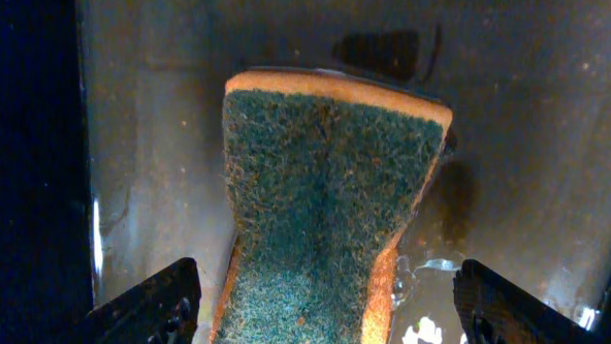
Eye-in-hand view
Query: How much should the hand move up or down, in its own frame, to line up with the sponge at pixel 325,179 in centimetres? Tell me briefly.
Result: About 3.4 cm up.
